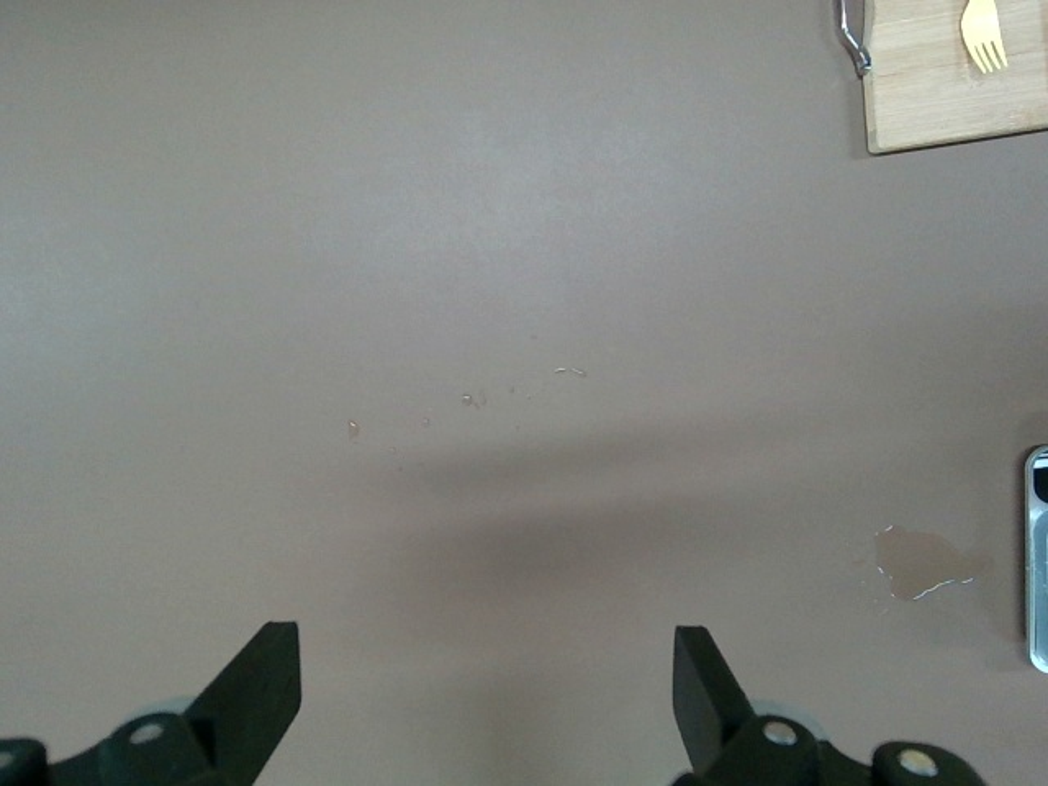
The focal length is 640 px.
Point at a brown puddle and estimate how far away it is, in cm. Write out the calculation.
Position in the image: (922, 564)
Edges: (877, 557), (973, 578)
Size in the image = √((973 − 877)² + (578 − 557)²) = 98 px
Actual size ≈ 8.7 cm
Depth = focal length × actual size / size in the image = 640 × 8.7 / 98 = 56.8 cm
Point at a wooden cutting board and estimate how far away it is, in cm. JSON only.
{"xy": [929, 97], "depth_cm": 49.2}
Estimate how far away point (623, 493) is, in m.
0.55
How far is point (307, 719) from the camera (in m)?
0.59
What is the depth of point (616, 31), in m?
0.50
